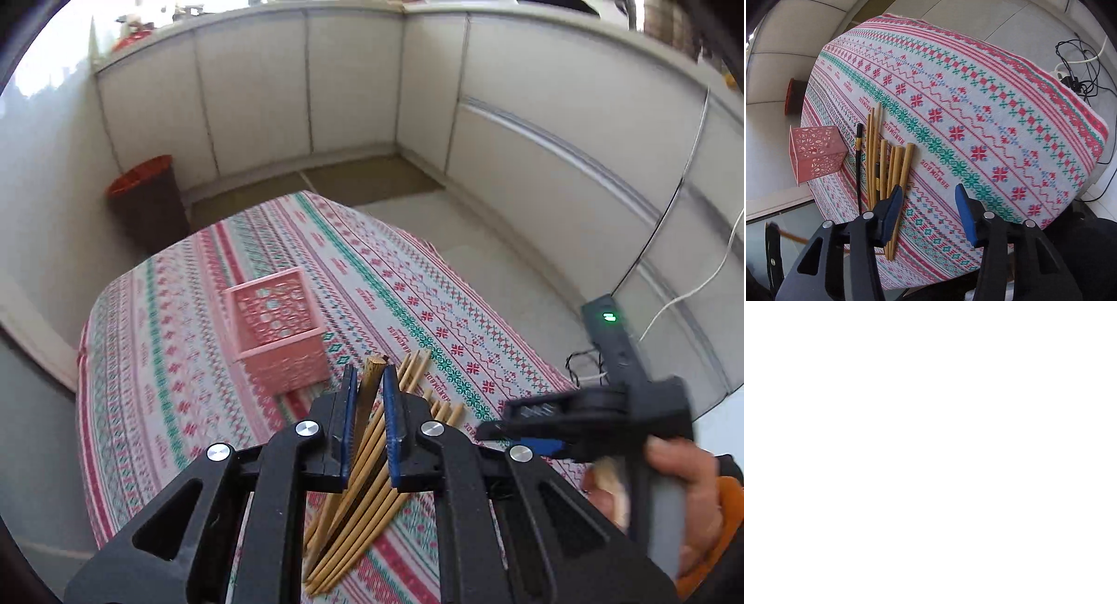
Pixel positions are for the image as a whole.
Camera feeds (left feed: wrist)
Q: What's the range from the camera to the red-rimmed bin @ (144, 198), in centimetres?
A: 64.0 centimetres.
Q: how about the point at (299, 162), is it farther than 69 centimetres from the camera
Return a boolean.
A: True
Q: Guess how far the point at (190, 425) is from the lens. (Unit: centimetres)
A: 23.3 centimetres.
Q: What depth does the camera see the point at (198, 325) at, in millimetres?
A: 313 millimetres.
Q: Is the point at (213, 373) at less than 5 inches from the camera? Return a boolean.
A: False
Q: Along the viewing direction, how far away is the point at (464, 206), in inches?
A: 39.7 inches.
